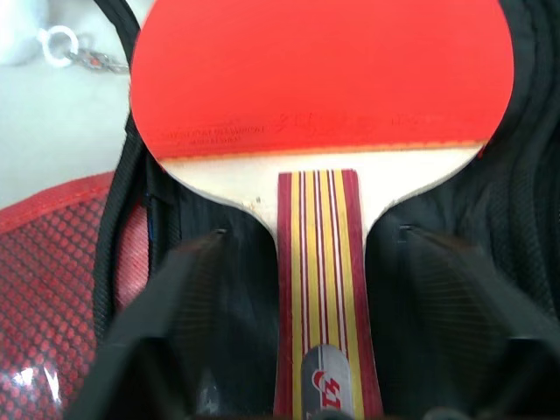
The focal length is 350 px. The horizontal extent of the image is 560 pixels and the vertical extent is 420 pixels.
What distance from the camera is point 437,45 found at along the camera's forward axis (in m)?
0.128

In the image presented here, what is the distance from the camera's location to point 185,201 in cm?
12.7

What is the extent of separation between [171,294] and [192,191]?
62 mm

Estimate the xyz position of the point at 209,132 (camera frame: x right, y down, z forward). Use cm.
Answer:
(-2.4, -2.9, 12.8)

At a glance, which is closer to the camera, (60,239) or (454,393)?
(454,393)

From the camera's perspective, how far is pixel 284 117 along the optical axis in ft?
0.421

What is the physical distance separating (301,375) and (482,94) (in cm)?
11.7

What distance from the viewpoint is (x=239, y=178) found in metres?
0.121

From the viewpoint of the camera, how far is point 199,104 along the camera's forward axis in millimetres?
131

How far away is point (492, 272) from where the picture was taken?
0.073 m

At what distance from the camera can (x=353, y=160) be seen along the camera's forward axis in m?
0.119

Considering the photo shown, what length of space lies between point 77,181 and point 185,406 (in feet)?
0.365

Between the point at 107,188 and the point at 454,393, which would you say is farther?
the point at 107,188

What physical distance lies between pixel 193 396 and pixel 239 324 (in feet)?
0.135

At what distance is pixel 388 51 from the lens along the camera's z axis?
129 mm

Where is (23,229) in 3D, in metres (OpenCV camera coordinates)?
(-0.104, 0.008, 0.140)

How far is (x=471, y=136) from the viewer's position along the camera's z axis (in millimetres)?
124

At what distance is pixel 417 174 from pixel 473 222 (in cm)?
2.7

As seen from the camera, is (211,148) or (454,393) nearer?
(454,393)

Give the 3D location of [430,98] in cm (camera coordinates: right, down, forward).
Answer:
(5.6, -4.0, 12.4)

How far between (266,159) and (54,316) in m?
0.097
